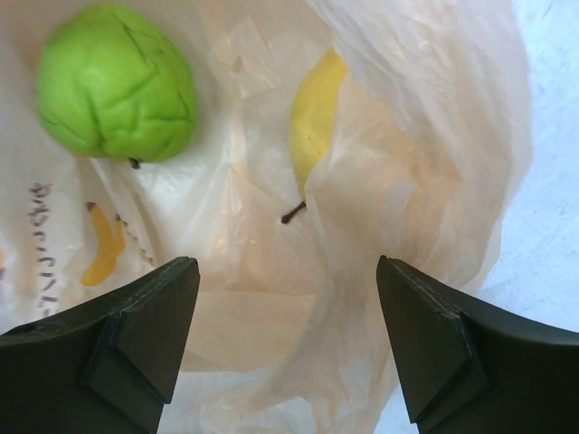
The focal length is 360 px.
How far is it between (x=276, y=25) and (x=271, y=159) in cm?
6.9

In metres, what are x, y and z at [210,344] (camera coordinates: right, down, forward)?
(-0.044, 0.074, 0.204)

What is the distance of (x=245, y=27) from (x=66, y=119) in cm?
10.0

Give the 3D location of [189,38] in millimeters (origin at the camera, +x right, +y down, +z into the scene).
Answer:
(-51, -92, 184)

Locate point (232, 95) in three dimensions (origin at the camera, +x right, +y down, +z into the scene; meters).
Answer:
(-0.030, -0.065, 0.191)

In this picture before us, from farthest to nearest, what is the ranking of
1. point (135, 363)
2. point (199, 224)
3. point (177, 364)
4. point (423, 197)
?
point (199, 224) > point (423, 197) > point (177, 364) > point (135, 363)

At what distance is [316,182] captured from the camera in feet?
0.56

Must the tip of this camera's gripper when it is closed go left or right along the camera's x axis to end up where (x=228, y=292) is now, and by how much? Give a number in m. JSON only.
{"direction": "left", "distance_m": 0.031}

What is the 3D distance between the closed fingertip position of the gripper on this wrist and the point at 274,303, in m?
0.07

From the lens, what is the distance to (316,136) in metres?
0.17

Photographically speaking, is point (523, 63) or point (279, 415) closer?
point (523, 63)

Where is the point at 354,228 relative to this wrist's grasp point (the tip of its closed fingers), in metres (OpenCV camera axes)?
(0.036, -0.013, 0.027)

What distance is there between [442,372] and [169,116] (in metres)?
0.14

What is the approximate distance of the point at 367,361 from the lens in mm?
190

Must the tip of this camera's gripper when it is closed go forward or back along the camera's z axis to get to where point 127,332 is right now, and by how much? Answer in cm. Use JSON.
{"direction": "back", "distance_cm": 6.3}

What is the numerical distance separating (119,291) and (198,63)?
0.439 ft

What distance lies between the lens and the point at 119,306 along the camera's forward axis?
0.09 m

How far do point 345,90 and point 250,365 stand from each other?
158mm

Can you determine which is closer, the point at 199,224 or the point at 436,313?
the point at 436,313

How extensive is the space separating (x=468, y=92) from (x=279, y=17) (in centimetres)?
10.2

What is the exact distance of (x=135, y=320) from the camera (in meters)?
0.09

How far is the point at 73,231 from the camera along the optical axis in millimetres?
170

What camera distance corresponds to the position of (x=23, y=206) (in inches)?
6.22

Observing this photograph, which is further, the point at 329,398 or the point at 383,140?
the point at 329,398

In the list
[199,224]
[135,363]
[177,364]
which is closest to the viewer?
[135,363]

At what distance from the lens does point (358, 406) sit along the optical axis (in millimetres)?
200

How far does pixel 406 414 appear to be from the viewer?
0.22 m
